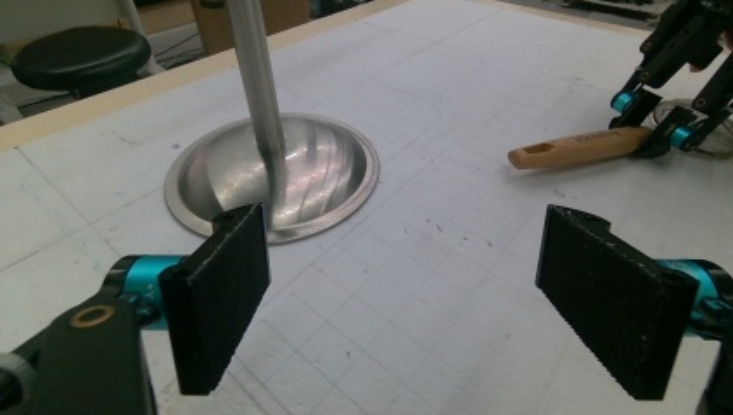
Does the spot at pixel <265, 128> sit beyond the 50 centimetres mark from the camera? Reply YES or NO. NO.
